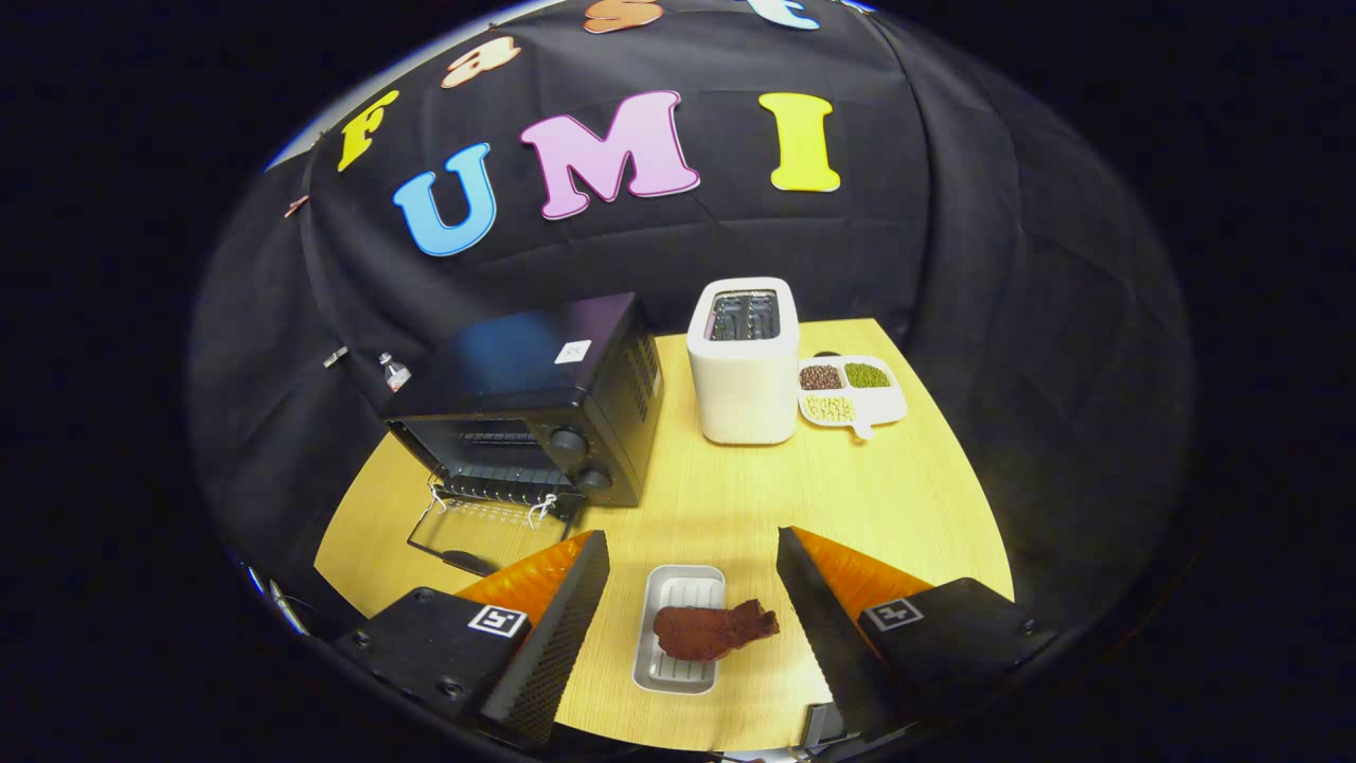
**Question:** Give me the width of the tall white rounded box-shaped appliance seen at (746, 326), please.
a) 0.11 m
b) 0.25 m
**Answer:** a)

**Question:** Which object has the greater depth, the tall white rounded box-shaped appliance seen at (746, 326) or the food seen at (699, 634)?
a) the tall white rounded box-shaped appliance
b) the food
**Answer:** a)

